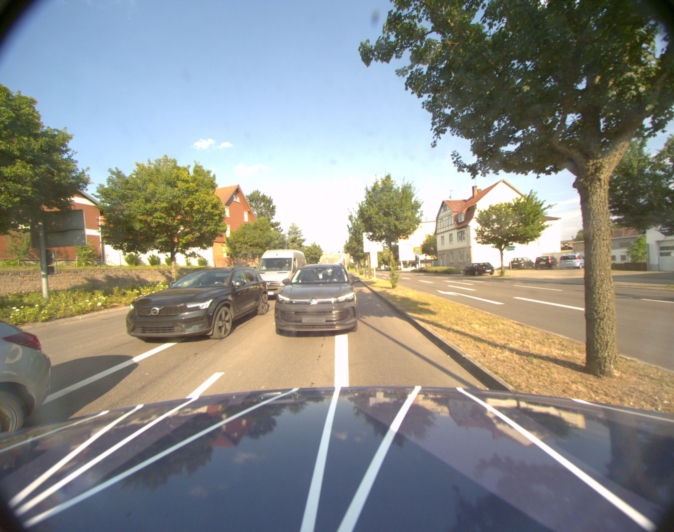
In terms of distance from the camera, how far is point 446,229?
39420mm

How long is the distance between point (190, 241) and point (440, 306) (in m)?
18.5

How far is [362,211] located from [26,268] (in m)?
22.2

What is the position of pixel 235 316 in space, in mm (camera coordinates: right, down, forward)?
(-2596, 1207, 5983)

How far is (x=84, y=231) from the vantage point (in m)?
9.26

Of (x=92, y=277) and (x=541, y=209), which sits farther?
(x=541, y=209)

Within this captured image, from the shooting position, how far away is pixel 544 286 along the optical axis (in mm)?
14637

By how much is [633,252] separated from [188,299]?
50.9m

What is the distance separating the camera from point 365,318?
24.5 feet

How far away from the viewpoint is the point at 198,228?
15.4 m

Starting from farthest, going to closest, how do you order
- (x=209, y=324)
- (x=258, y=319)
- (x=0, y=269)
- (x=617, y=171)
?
(x=0, y=269)
(x=258, y=319)
(x=209, y=324)
(x=617, y=171)

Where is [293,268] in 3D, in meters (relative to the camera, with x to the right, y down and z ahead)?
(-2.27, 0.01, 11.90)

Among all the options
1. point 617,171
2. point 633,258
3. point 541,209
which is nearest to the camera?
point 617,171

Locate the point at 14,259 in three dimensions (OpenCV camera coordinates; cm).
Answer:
(-2203, -62, 1613)

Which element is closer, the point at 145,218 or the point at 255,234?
the point at 145,218

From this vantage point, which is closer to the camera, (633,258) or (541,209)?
(541,209)

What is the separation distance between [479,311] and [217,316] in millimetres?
7915

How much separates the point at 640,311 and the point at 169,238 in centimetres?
2141

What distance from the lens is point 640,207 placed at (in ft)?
39.1

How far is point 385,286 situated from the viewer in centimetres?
1659

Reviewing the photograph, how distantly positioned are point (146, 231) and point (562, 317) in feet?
61.6

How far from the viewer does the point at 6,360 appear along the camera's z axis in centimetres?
215

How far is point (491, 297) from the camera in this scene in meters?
11.0
